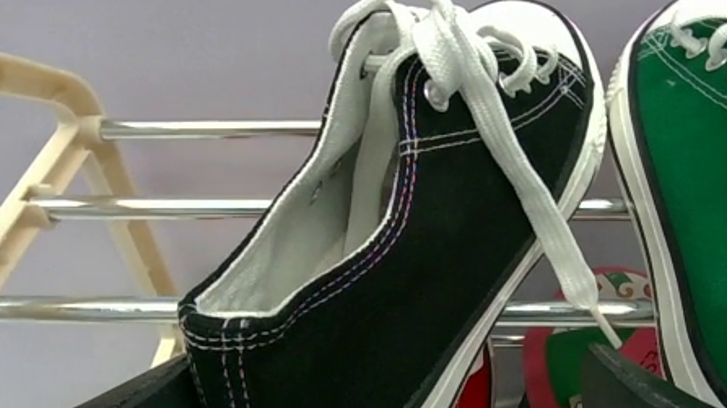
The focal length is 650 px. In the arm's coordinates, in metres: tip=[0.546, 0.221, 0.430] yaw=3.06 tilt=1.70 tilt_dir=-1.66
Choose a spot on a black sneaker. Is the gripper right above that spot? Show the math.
Black sneaker: at (381, 296)
Spot straight below the gripper: (393, 365)
Gap right in the image: about -0.003 m
Gap up in the image: about 0.007 m
Image right, in the arm's axes = (cos(yaw), sin(yaw)) = (cos(3.06), sin(3.06)) = (-0.997, 0.082)
Image up, in the arm's axes = (-sin(yaw), cos(yaw)) = (-0.082, -0.997)
Move = gap right * image right + gap up * image up = -0.003 * (-0.997, 0.082) + 0.007 * (-0.082, -0.997) = (0.002, -0.007) m
New position = tip + move = (0.546, 0.221) + (0.002, -0.007) = (0.548, 0.214) m
Length of the move = sqrt(0.002^2 + (-0.007)^2) = 0.007 m
Lined up (within 0.02 m)? 0.007 < 0.02, so yes
